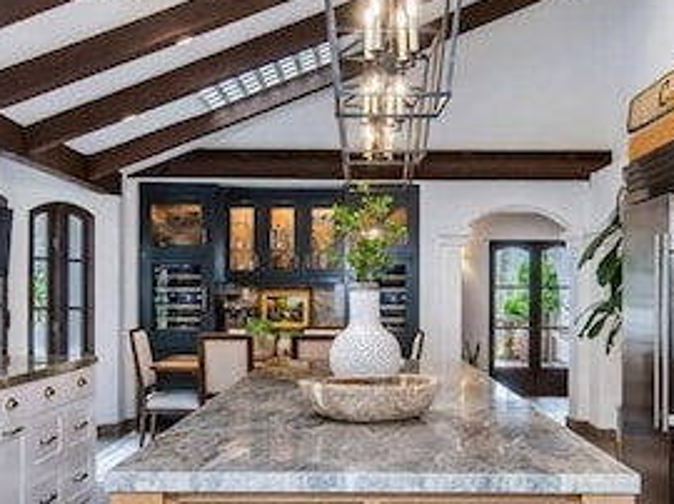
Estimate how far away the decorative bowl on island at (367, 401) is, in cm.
233.8
